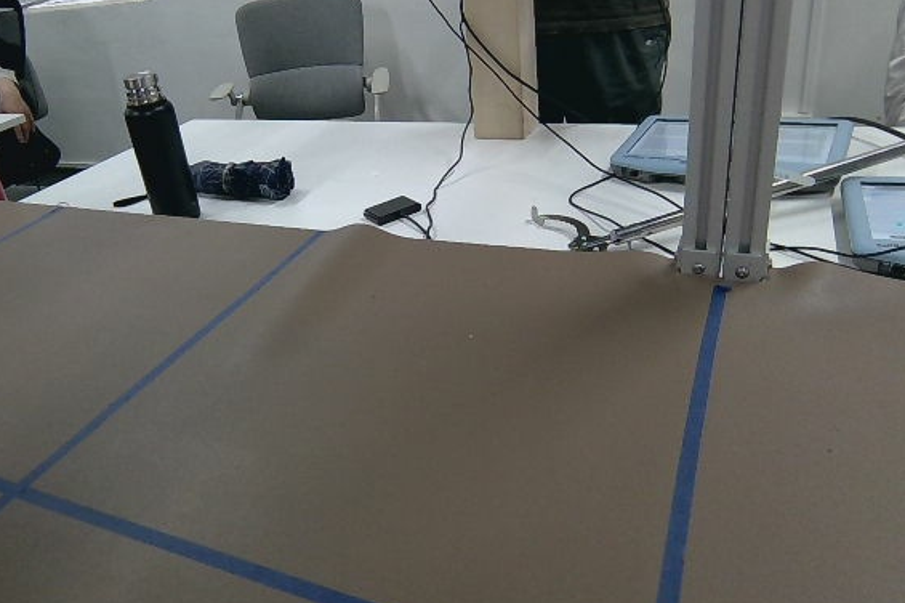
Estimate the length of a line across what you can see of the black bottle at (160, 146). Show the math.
Actual size ≈ 6.9 cm
Endpoints: (135, 153), (182, 141)
Apparent size = √((182 - 135)² + (153 - 141)²) = 49 px
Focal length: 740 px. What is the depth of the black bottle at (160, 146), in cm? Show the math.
Depth = focal length × actual size / apparent size = 740 × 6.9 / 49 = 104.2 cm
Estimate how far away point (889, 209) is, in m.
0.836
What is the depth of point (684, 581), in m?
0.364
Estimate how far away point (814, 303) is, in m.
0.558
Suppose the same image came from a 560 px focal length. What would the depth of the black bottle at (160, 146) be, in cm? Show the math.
Depth = focal length × actual size / apparent size = 560 × 6.9 / 49 = 78.9 cm
